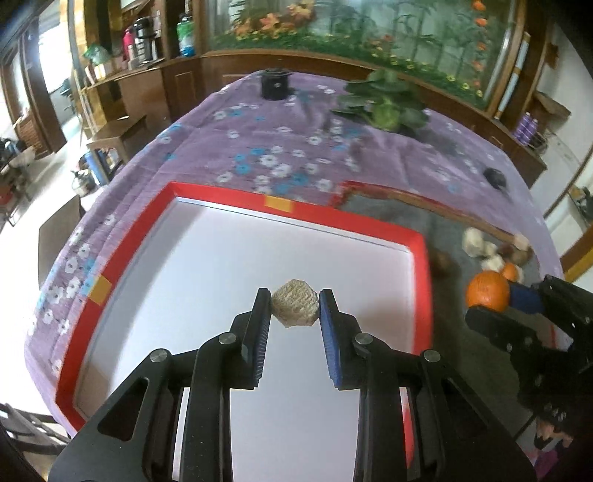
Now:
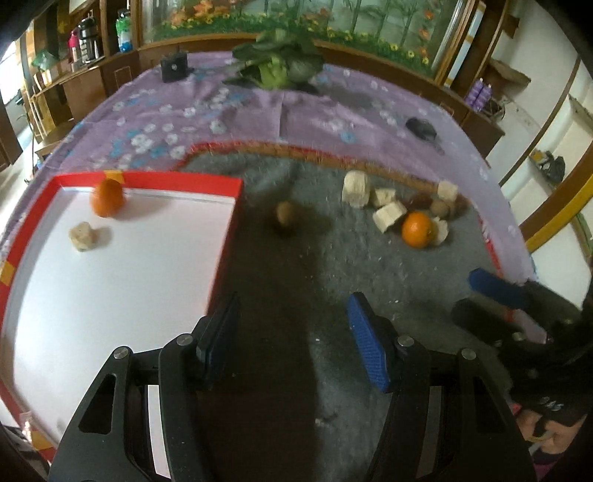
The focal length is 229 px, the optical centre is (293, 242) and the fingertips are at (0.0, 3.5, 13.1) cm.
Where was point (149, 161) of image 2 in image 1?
[294, 189]
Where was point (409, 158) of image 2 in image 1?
[494, 210]
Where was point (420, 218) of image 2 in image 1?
[511, 267]
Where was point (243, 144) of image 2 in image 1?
[390, 190]
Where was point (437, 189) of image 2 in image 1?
[514, 240]
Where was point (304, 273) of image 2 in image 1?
[451, 309]
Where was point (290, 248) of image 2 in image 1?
[442, 289]
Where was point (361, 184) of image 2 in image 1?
[480, 240]
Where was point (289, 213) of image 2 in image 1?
[447, 263]
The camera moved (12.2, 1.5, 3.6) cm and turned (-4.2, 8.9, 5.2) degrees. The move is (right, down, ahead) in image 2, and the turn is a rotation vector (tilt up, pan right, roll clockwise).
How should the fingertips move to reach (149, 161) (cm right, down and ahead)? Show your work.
In image 1: (294, 189)
Lens distortion: too large to triangulate
Estimated depth: about 21.2 cm
Right of the camera: about -16.5 cm
Down from the camera: about -9.3 cm
From the fingertips = (right, down, depth) - fingertips = (-16.5, -9.3, 21.2) - (0.0, 3.5, 13.1) = (-16.5, -12.8, 8.1) cm
Would the fingertips close on that exact spot? no
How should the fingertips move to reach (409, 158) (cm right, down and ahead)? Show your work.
In image 1: (494, 210)
Lens distortion: too large to triangulate
Estimated depth: about 27.8 cm
Right of the camera: about 16.4 cm
Down from the camera: about -11.8 cm
From the fingertips = (right, down, depth) - fingertips = (16.4, -11.8, 27.8) - (0.0, 3.5, 13.1) = (16.4, -15.3, 14.7) cm
Would the fingertips close on that exact spot? no
